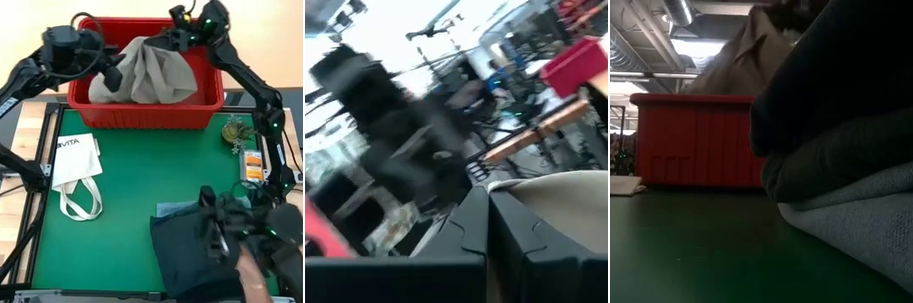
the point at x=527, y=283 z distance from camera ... 63 mm
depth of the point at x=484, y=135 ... 2163 mm
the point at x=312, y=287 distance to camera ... 35 mm
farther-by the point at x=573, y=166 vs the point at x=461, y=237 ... 2269 mm
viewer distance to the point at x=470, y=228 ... 66 mm
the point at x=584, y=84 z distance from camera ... 1815 mm
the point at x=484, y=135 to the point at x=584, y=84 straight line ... 795 mm
